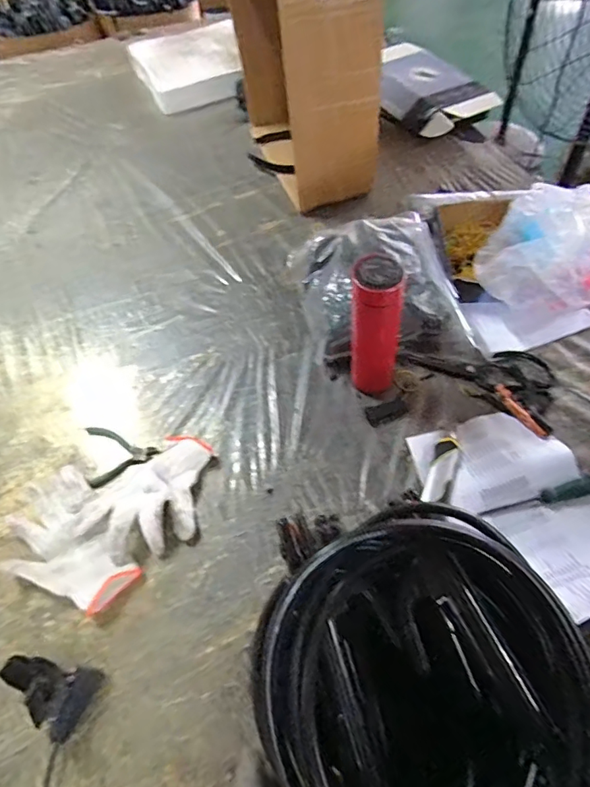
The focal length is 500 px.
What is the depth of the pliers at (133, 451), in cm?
73.1
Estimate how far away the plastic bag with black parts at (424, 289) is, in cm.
83.5
